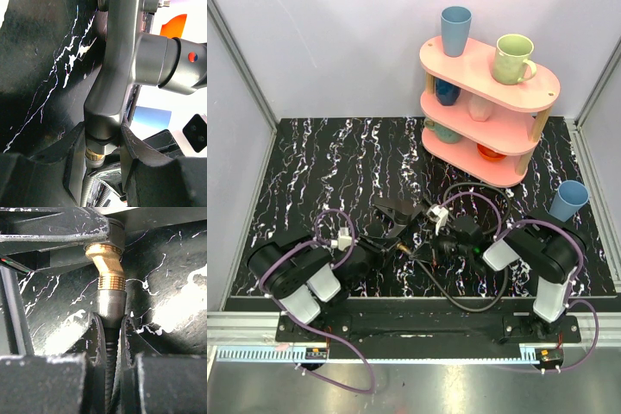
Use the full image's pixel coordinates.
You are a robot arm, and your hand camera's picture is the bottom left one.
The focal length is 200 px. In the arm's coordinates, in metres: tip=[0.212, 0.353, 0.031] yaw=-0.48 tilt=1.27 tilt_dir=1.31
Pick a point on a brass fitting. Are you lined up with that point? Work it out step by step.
Brass fitting: at (107, 267)
Where the gripper would land if it went straight down: (114, 318)
Offset right in the image ~ 0.010 m, after correcting for the viewing angle (in raw pixels, the point is left of the landing spot)
Offset up in the image ~ 0.030 m
Image right, in the arm's axes = (cos(yaw), sin(yaw)) = (cos(-0.48), sin(-0.48)) = (0.887, -0.462)
Image up, in the arm's axes = (-sin(yaw), cos(yaw)) = (0.462, 0.887)
Move = offset right * image right + offset up * image up = 0.010 * (0.887, -0.462) + 0.030 * (0.462, 0.887) = (0.023, 0.022) m
Goal = tip + move = (0.212, 0.353) + (0.023, 0.022) = (0.235, 0.375) m
Distance to move = sqrt(0.023**2 + 0.022**2) = 0.032 m
Lined up (within 0.02 m)? 0.032 >= 0.02, so no
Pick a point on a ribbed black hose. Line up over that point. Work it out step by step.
Ribbed black hose: at (110, 372)
Where the gripper would land if it went straight down: (114, 318)
Offset right in the image ~ 0.002 m
Offset up in the image ~ -0.037 m
Image right, in the arm's axes = (cos(yaw), sin(yaw)) = (cos(-0.48), sin(-0.48)) = (0.887, -0.462)
Image up, in the arm's axes = (-sin(yaw), cos(yaw)) = (0.462, 0.887)
Move = offset right * image right + offset up * image up = 0.002 * (0.887, -0.462) + (-0.037) * (0.462, 0.887) = (-0.015, -0.034) m
Goal = tip + move = (0.212, 0.353) + (-0.015, -0.034) = (0.197, 0.319) m
Distance to move = sqrt((-0.015)**2 + (-0.034)**2) = 0.037 m
Already lined up (within 0.02 m)? 0.037 >= 0.02, so no
